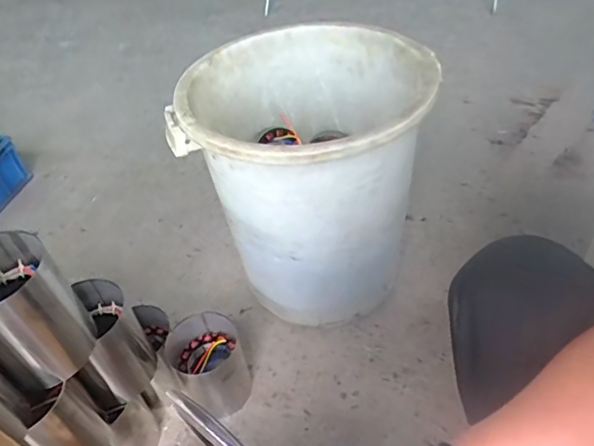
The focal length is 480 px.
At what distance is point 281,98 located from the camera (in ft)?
3.275

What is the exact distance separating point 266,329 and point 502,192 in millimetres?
718

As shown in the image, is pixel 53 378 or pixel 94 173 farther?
pixel 94 173

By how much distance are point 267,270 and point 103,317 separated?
279 mm

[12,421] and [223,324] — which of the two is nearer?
[12,421]

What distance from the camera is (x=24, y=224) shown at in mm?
1323

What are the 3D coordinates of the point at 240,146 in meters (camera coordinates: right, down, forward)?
(-0.075, -0.101, 0.642)

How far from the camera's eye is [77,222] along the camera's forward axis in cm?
130.8

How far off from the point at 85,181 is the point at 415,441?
1.115 meters

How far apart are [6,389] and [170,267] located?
0.608 m

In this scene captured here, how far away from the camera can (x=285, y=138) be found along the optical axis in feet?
3.307

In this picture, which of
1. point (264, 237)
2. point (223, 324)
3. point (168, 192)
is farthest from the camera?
point (168, 192)

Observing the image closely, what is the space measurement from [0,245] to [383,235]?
0.584m

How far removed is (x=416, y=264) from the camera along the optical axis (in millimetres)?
1091

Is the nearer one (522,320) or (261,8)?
(522,320)

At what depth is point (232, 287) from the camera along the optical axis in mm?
1099

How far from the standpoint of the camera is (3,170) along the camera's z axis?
1388mm

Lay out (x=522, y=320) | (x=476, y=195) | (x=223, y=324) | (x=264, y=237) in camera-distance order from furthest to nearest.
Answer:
1. (x=476, y=195)
2. (x=223, y=324)
3. (x=264, y=237)
4. (x=522, y=320)

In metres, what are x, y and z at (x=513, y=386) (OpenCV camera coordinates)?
(0.223, 0.168, 0.497)

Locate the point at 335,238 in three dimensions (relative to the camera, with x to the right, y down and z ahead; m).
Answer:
(0.063, 0.026, 0.786)

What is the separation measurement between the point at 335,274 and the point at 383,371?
0.745 feet

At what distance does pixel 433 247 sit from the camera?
1.134m

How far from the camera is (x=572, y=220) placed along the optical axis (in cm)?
121.8
